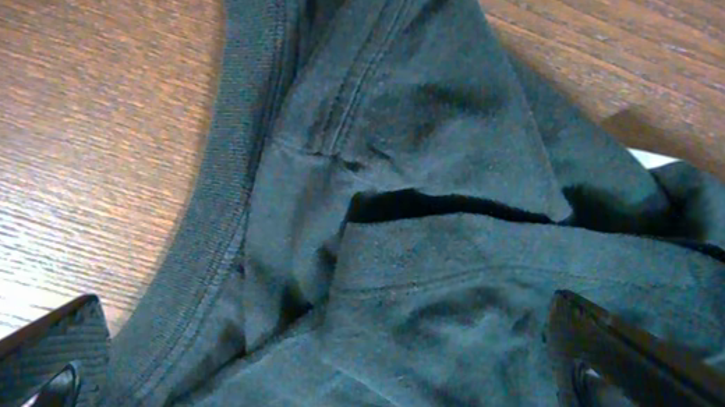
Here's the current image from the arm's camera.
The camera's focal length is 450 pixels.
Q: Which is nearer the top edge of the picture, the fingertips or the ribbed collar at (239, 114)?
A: The ribbed collar at (239, 114).
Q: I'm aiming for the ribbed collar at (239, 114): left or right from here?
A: Left.
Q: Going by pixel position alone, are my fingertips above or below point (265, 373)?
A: Above.
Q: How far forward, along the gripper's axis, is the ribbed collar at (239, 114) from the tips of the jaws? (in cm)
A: About 7.3 cm.
